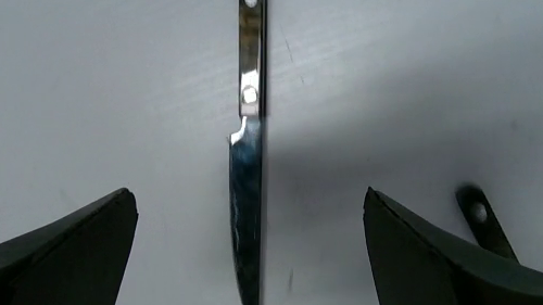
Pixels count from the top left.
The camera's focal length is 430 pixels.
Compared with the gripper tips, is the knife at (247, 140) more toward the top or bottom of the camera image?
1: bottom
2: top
2

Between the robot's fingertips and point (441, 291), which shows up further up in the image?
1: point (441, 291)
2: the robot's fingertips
2

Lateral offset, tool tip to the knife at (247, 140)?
left by 5 millimeters

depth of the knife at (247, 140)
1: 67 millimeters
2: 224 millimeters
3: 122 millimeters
2

